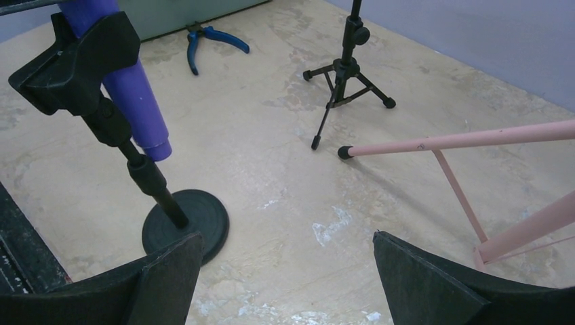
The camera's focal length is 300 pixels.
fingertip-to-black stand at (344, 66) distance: 13.3 inches
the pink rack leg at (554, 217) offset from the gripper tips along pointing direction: 2.3 inches
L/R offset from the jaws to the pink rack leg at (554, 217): right by 8.3 inches
